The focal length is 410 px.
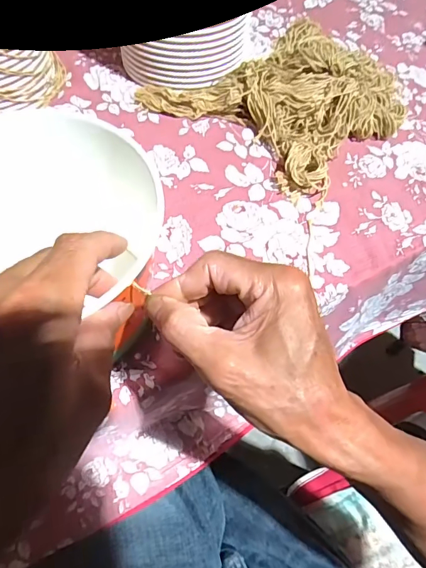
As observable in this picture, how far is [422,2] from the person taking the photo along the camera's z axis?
2.227ft

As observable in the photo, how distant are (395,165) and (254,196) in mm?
171

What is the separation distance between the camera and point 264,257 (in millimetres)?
400

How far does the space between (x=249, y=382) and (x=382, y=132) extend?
40.2 centimetres

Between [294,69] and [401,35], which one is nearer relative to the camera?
[294,69]

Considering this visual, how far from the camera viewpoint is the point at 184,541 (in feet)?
1.28

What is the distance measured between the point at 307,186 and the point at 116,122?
241 millimetres

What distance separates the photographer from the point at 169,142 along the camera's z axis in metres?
0.48

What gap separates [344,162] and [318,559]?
0.42 meters

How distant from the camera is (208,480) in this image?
0.44 meters

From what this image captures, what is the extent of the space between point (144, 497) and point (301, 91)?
461mm

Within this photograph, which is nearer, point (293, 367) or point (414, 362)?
point (293, 367)

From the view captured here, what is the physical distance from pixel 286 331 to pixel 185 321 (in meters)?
0.05

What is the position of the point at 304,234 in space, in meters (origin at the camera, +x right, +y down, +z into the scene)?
(0.092, -0.050, 0.416)

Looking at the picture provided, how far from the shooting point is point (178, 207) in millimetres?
429

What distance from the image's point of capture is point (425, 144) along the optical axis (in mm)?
491

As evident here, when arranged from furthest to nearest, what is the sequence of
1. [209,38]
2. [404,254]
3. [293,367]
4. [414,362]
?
1. [414,362]
2. [209,38]
3. [404,254]
4. [293,367]

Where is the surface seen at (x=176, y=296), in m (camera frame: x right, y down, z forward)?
(-0.021, 0.007, 0.239)

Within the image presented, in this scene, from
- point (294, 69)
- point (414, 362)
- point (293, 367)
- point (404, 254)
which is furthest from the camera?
point (414, 362)

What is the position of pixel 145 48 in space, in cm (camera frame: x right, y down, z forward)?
(-8.7, -30.3, 53.2)

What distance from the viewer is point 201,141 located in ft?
1.59

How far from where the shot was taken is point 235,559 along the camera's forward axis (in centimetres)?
42.2

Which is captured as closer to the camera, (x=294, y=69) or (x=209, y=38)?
(x=294, y=69)
